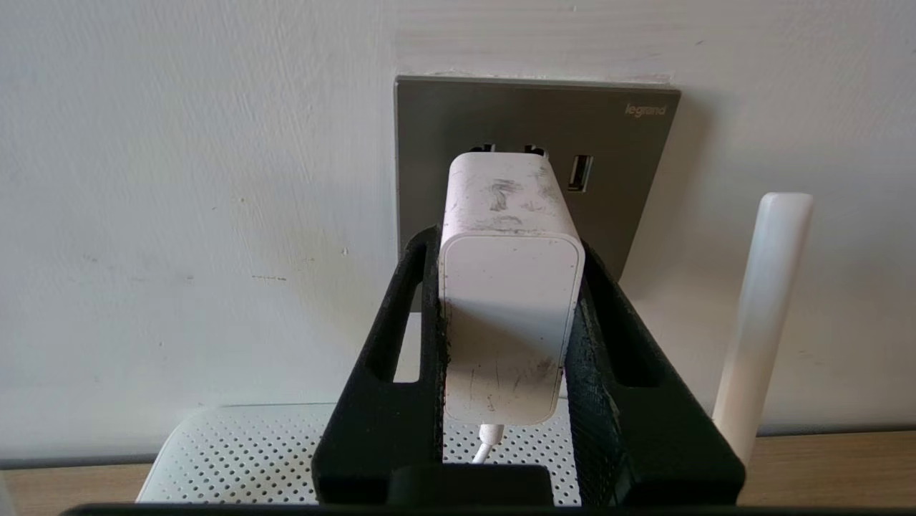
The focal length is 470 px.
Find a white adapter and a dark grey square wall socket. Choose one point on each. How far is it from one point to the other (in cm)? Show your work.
White adapter: at (510, 249), depth ~ 9.5 cm
Dark grey square wall socket: at (592, 124), depth ~ 15.0 cm
Gap across the image ~ 5.4 cm
Depth gap = 15.0 - 9.5 = 5.5 cm
Distance = sqrt(gap across the image**2 + depth gap**2) = sqrt(5.4**2 + 5.5**2) = 7.7 cm
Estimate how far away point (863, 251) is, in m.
0.21
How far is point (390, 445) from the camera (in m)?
0.07
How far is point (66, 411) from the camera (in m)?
0.22
